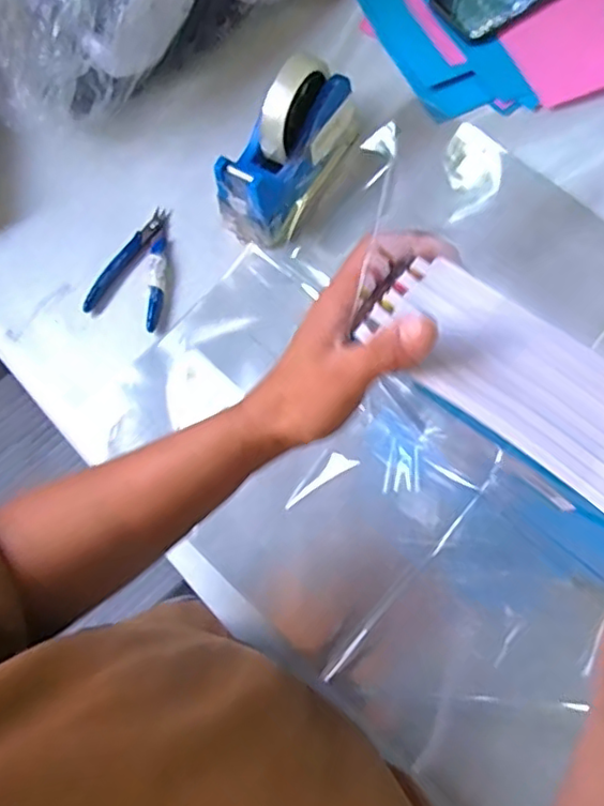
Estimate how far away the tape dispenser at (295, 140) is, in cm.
57.8
